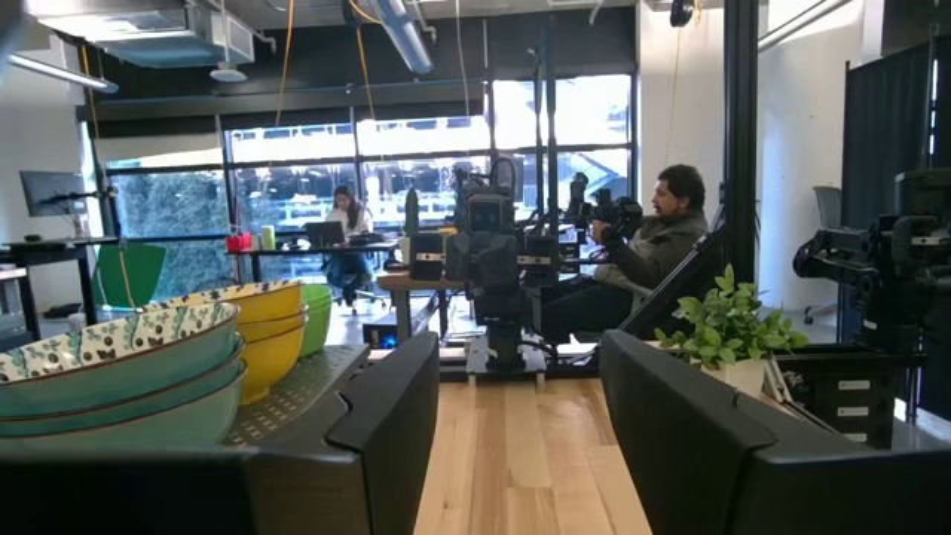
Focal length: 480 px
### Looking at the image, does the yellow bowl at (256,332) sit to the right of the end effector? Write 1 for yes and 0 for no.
0

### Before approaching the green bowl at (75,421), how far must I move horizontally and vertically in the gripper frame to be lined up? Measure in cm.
17.8 left; 7.0 down

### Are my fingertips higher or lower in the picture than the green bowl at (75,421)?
higher

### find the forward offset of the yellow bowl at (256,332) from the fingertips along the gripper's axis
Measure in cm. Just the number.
20.2

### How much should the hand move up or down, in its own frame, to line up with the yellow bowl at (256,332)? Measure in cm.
9.7 down

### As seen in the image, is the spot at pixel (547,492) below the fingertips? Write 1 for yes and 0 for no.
1

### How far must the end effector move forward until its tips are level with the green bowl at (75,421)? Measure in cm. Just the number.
6.7

